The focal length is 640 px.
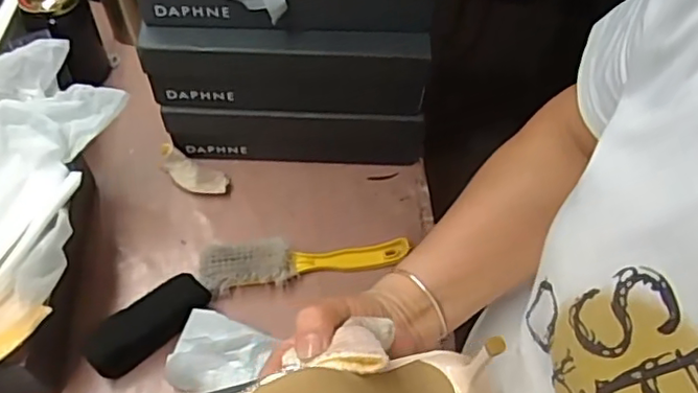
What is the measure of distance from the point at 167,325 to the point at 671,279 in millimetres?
505

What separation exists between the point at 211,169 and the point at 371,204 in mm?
196

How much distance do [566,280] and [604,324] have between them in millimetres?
28

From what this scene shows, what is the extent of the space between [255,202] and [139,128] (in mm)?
184

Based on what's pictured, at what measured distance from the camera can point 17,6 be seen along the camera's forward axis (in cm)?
73.4

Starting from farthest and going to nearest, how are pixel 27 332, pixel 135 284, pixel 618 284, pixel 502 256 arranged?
pixel 135 284 > pixel 27 332 > pixel 502 256 > pixel 618 284

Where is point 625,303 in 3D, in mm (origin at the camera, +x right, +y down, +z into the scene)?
(120, 47, 277)

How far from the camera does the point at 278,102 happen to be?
0.700 m

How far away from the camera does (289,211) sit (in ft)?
2.452

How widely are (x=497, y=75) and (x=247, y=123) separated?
531 mm

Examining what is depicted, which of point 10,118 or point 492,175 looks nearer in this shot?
point 492,175

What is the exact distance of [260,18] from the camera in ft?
2.071

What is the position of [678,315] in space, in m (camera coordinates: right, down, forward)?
(0.133, 0.048, 0.258)

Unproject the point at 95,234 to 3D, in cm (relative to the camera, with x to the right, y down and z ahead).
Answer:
(-28.4, 4.3, 71.4)

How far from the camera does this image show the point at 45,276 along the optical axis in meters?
0.568

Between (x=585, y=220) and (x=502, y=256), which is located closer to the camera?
(x=585, y=220)

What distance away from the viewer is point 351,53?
642 mm

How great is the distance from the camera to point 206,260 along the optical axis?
2.252 feet

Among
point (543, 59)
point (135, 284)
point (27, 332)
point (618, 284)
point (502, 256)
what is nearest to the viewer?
point (618, 284)

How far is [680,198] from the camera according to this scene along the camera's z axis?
0.256m

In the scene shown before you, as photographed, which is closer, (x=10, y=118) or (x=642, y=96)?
(x=642, y=96)

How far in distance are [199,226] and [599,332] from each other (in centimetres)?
54.2

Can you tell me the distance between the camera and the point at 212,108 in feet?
2.321
